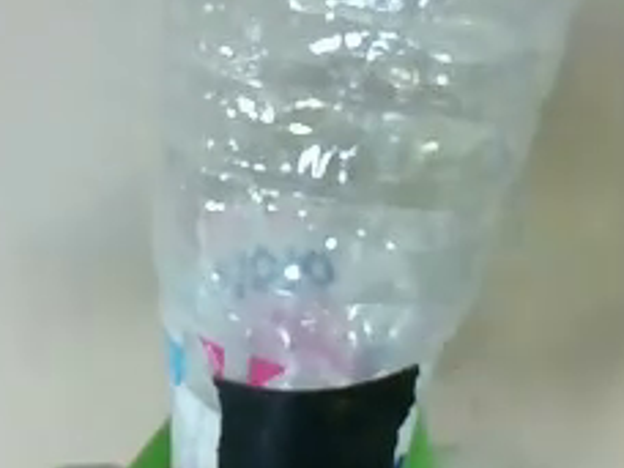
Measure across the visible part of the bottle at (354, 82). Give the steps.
True size ≈ 3.8 cm
Endpoints: (163, 81), (549, 84)
Size in pixels = √((549 − 163)² + (84 − 81)²) = 386 px
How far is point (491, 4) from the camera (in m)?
0.09
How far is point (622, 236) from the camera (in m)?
0.19
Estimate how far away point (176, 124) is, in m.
0.10
